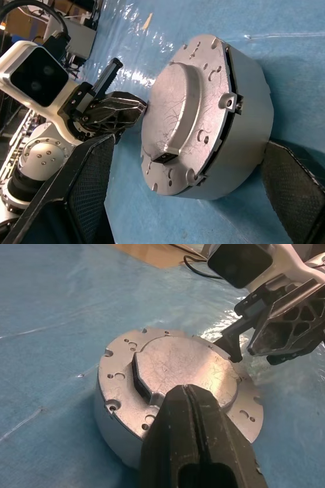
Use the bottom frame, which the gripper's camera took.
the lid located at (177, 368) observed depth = 12.3 cm
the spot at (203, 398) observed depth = 8.0 cm
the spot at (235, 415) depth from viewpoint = 11.5 cm
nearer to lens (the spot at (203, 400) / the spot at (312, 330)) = the spot at (203, 400)
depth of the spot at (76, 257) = 35.6 cm
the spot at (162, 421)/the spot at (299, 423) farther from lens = the spot at (299, 423)
